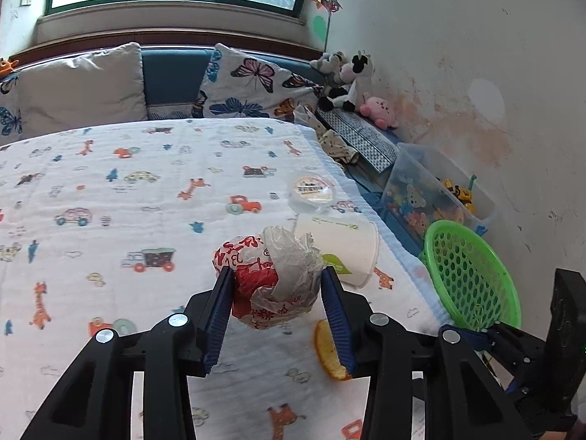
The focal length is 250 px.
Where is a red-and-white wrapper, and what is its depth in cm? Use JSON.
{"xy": [277, 268], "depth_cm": 11.5}
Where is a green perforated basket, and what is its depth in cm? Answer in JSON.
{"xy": [473, 284], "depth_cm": 40.4}
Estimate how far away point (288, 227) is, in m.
0.31
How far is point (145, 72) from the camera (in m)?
0.89
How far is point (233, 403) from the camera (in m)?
0.15
